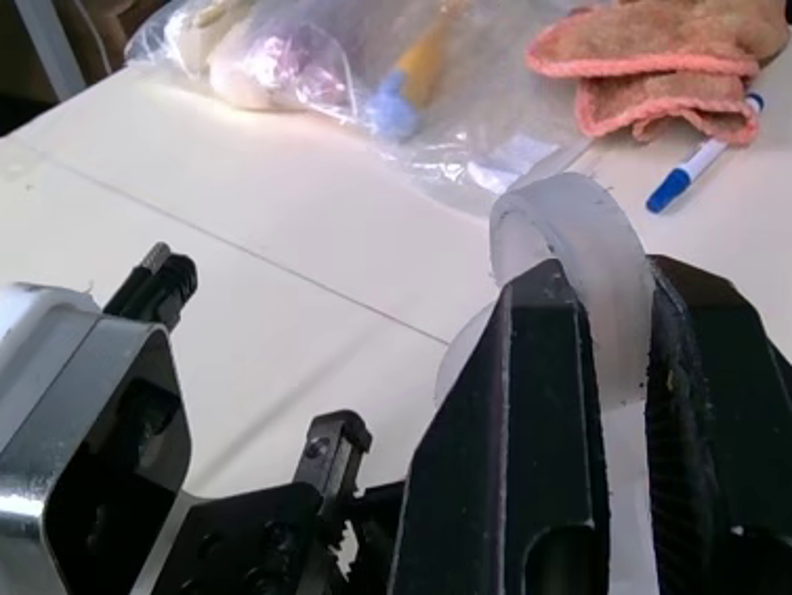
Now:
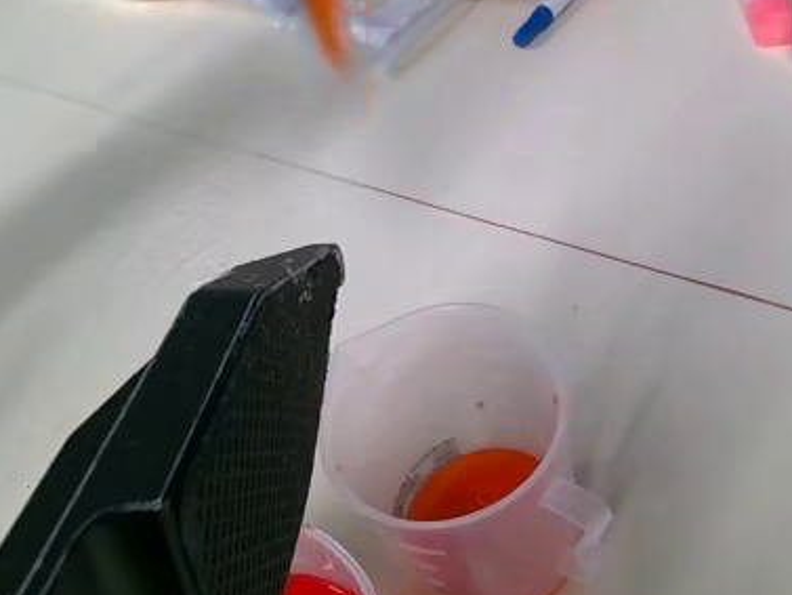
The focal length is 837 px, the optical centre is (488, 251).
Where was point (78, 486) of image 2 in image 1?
on the gripper
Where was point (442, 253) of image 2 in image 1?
hidden
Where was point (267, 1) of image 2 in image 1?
[383, 132]
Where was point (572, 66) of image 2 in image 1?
[708, 239]
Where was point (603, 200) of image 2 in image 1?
hidden
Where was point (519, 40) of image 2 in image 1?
[653, 205]
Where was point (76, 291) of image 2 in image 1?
hidden
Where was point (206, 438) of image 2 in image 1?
on the gripper
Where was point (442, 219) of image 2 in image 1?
hidden
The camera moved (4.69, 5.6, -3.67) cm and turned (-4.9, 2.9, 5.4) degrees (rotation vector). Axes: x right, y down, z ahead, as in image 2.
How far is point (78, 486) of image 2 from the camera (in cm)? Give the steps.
Same point in image 1: it moves with the camera, so can't triangulate
Depth by eye ~ 5.9 cm
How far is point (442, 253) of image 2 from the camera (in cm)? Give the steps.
Same point in image 1: hidden, so can't triangulate
Depth by eye ~ 42.6 cm
